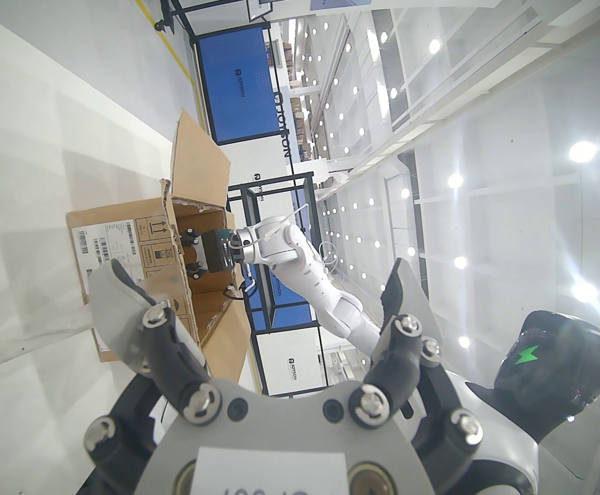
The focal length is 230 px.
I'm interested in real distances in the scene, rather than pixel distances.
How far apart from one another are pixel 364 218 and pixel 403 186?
137.3 cm

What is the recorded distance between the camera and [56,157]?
30.0 cm

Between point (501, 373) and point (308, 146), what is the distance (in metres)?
6.449

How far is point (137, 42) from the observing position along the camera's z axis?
165.8 cm

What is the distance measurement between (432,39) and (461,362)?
601.9 centimetres

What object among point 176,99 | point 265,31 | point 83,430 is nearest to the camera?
point 83,430

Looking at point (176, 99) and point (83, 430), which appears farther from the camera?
point (176, 99)

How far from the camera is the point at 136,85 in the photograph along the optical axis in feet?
5.268

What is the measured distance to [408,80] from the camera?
162.86 inches

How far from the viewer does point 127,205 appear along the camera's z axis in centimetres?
31.0

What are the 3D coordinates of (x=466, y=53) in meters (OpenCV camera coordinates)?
(2.871, -3.167, 3.244)

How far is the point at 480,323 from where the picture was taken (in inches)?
159.96

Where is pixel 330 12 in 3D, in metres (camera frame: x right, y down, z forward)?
(0.624, -3.392, 2.953)

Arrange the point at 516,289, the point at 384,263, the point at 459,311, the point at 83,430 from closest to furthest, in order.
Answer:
the point at 83,430
the point at 516,289
the point at 459,311
the point at 384,263

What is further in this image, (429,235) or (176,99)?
(429,235)

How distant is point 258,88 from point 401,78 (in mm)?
3163

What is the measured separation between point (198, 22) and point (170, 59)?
1.069 meters

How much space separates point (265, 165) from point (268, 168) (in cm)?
6.1

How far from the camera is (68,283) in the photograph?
0.298 metres

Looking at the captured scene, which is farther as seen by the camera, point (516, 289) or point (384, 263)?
point (384, 263)

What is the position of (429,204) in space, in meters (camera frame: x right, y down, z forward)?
(3.047, -1.003, 4.694)

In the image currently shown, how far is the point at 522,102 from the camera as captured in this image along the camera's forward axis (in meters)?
3.115

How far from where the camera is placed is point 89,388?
30.0 cm
